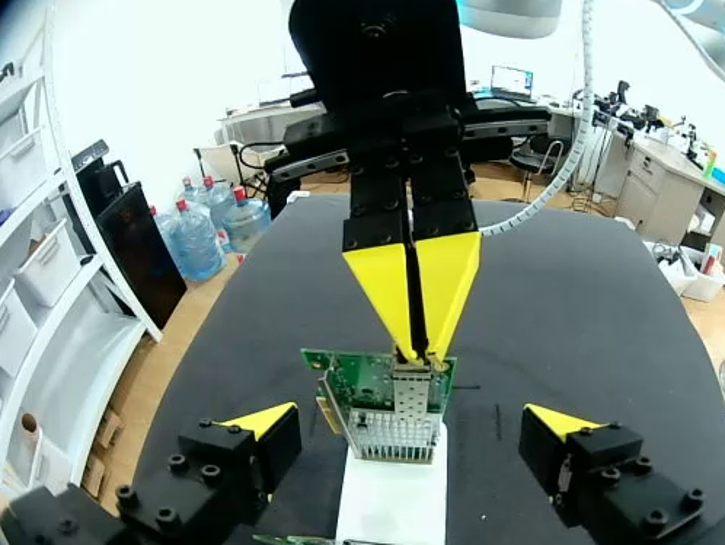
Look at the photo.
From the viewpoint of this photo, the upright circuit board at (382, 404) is 0.140 meters away.
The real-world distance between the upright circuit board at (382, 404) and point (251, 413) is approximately 0.179 meters.
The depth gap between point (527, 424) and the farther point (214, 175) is 1.837 meters.
